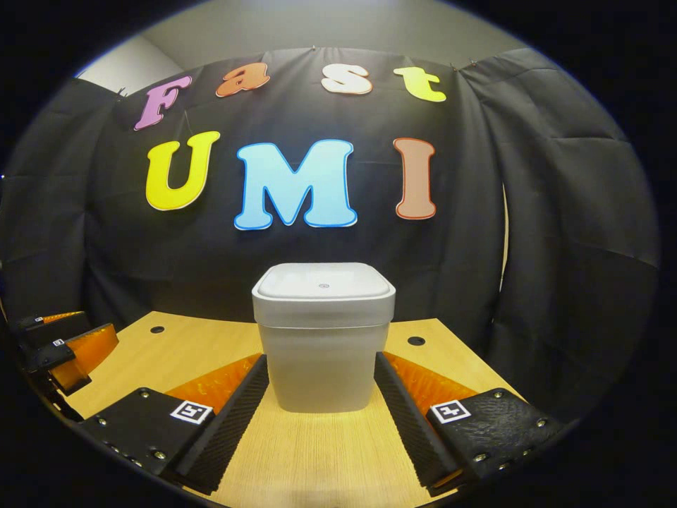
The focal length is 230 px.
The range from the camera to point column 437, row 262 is 71.9 centimeters.
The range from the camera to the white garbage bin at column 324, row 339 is 26.5 centimeters.
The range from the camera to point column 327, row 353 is 27.3 centimeters.
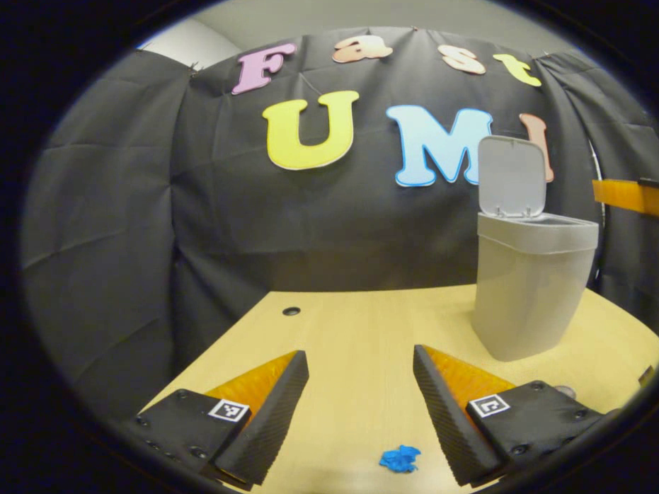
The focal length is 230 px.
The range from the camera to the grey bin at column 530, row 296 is 27.0 centimeters.
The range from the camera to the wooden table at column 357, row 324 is 58.3 centimeters.
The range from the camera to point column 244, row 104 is 71.8 centimeters.
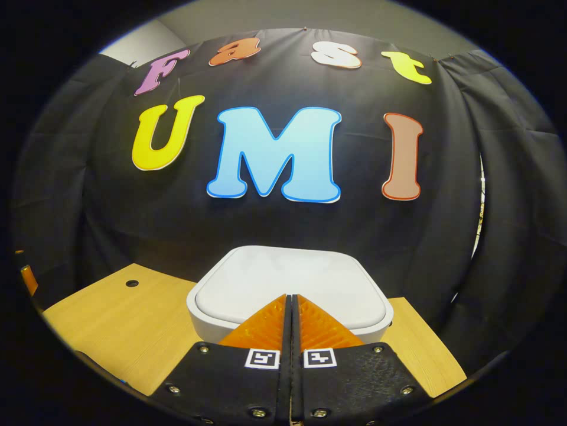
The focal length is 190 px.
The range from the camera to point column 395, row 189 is 45.8 centimeters.
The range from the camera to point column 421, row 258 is 49.3 centimeters.
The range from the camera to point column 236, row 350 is 6.2 centimeters.
